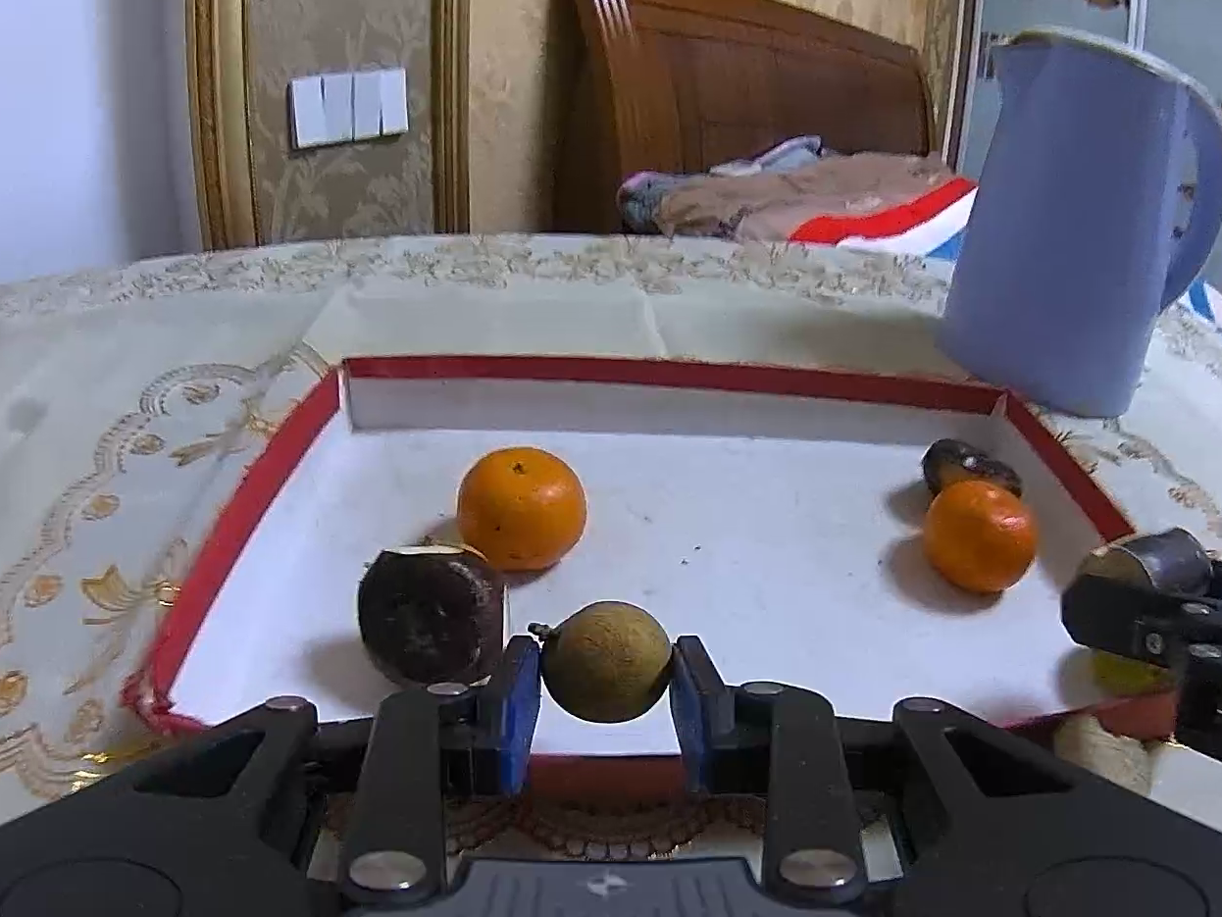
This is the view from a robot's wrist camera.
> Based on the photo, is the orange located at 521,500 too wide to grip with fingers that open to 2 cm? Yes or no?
Yes.
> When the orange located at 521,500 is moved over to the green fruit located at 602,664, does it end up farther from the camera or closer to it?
Closer.
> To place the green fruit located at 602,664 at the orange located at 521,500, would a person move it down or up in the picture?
Up.
